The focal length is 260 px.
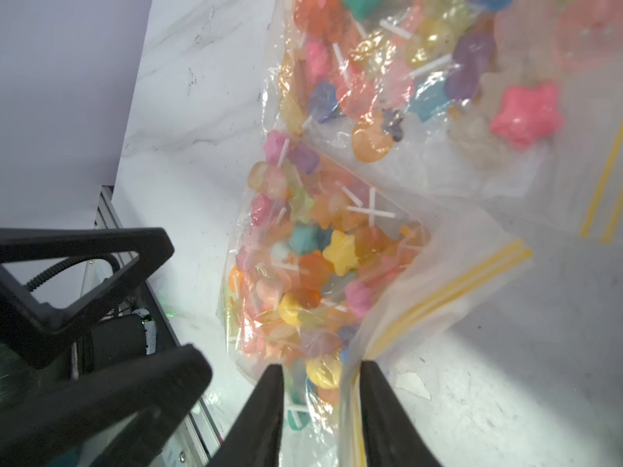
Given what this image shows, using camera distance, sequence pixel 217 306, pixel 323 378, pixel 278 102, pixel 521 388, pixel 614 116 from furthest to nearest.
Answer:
pixel 217 306 > pixel 278 102 > pixel 323 378 > pixel 521 388 > pixel 614 116

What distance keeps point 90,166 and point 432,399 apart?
570mm

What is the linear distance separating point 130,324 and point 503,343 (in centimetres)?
35.7

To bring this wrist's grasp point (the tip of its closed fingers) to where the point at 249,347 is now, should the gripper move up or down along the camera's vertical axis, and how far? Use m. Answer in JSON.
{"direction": "down", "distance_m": 0.032}

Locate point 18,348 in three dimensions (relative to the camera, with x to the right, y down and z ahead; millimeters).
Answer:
(-130, 48, 120)

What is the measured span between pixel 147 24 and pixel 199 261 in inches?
13.30

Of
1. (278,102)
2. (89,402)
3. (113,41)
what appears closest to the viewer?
(89,402)

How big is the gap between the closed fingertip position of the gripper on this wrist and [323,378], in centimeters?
6.0

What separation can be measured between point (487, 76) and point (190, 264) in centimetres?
28.9

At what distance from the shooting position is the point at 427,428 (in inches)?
5.24

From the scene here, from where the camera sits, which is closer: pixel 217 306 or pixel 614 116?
pixel 614 116

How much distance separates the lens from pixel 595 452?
9.5 cm

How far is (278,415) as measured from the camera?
0.286ft

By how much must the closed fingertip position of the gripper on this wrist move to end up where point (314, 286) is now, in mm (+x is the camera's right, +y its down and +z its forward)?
(-1, -19, 60)

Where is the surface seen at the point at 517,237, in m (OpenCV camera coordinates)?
(0.087, 0.002, 0.109)

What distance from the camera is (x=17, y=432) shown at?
5.4 cm

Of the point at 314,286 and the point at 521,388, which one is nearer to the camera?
the point at 521,388

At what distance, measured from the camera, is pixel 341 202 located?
0.485ft

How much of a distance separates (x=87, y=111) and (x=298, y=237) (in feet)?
1.492

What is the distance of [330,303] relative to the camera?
0.494 ft

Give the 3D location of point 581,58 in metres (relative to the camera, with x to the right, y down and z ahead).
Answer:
(0.097, -0.058, 0.090)

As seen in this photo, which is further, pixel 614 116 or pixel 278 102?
pixel 278 102

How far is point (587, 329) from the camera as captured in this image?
0.315 feet

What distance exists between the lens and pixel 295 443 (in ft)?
0.610

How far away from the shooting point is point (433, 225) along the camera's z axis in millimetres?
127

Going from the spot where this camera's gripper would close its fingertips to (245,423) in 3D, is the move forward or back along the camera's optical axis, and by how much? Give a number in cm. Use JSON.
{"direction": "back", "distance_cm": 2.8}

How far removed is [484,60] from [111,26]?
49.9 centimetres
